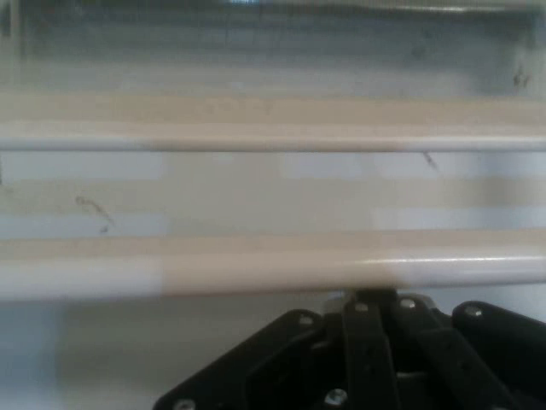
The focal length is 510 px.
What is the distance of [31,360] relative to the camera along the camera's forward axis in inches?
10.60

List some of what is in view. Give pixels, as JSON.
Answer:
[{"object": "handle", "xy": [273, 269]}]

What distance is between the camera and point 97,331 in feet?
0.95
